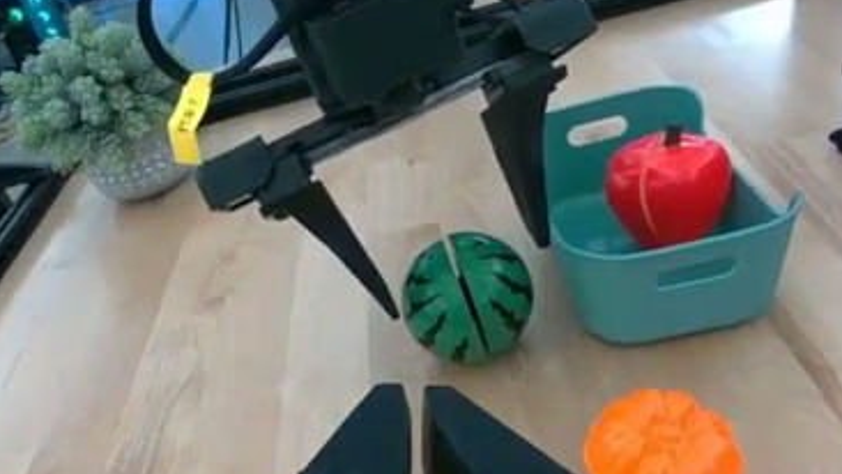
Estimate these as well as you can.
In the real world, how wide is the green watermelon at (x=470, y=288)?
5.9 centimetres
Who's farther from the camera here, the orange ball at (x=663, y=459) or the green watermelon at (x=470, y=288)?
the green watermelon
